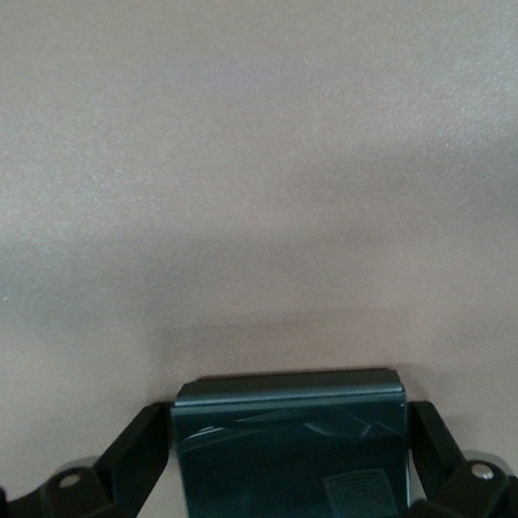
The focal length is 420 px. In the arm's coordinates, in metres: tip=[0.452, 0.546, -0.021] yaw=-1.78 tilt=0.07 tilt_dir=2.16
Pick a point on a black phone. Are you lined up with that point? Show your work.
Black phone: at (292, 437)
Where the gripper would land: (289, 412)
Gap right in the image ≈ 0.005 m
Gap up in the image ≈ 0.012 m, ignoring height (the point only appears below the landing spot because of the viewpoint)
Image right, in the arm's axes = (cos(yaw), sin(yaw)) = (cos(-1.78), sin(-1.78)) = (-0.208, -0.978)
Image up, in the arm's axes = (-sin(yaw), cos(yaw)) = (0.978, -0.208)
Move = gap right × image right + gap up × image up = 0.005 × (-0.208, -0.978) + 0.012 × (0.978, -0.208) = (0.011, -0.007) m
New position = tip + move = (0.452, 0.546) + (0.011, -0.007) = (0.463, 0.539) m
Distance to move = √(0.011² + (-0.007)²) = 0.013 m
Lined up (within 0.02 m)? 0.013 < 0.02, so yes
